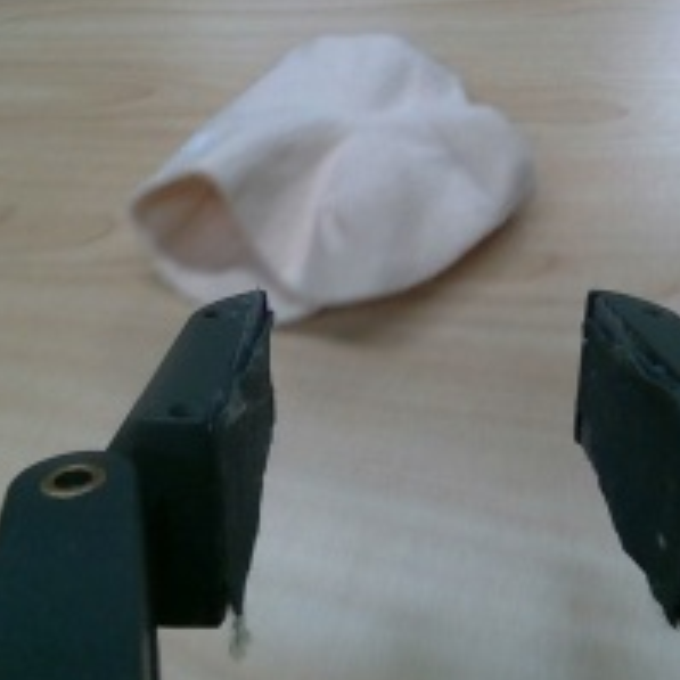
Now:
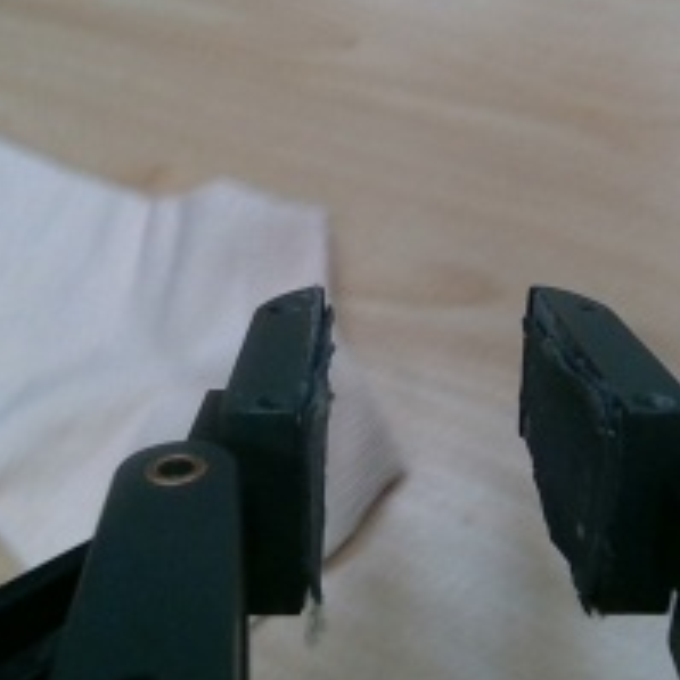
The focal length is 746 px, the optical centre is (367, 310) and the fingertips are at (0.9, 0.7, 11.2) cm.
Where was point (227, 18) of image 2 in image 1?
[55, 94]
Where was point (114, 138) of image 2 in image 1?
out of view
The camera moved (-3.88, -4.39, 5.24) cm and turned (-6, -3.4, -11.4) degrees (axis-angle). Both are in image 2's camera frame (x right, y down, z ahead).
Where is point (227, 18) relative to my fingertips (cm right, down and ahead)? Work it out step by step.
Match in image 1: (55, 94)
Lens distortion: small
With the camera's turn undone = (55, 94) rotated by (6, 3.4, 11.4) degrees = (151, -43)
Parallax in x = 151 - 227 = -76 px
Pixels from centre = 151 - 367 = -216 px
Depth = (focal length × move right - pixels from centre × move ahead) / parallax = (746 × (-3.88) - (-216) × 5.24) / (-76) = (-2894.48 - (-1131.84)) / (-76) = -1762.64 / (-76) = 23.2 cm
Right of the camera = (x - centre x) × depth / focal length = (227 - 367) × 23.2 / 746 = -4.4 cm
Down from the camera = (y - centre y) × depth / focal length = (18 - 310) × 23.2 / 746 = -9.1 cm
From the fingertips = (right, down, depth) - fingertips = (-4.4, -9.1, 23.2) - (0.9, 0.7, 11.2) = (-5.3, -9.8, 12.0) cm
Would closing now pinch that exact spot? no
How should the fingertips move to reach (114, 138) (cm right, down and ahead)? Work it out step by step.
Match in image 1: out of view, so can't triangulate
Depth by eye ≈ 20.7 cm
Right of the camera = (x - centre x) × depth / focal length = (114 - 367) × 20.7 / 746 = -7.0 cm
Down from the camera = (y - centre y) × depth / focal length = (138 - 310) × 20.7 / 746 = -4.8 cm
From the fingertips = (right, down, depth) - fingertips = (-7.0, -4.8, 20.7) - (0.9, 0.7, 11.2) = (-7.9, -5.5, 9.5) cm
Would closing now pinch that exact spot? no
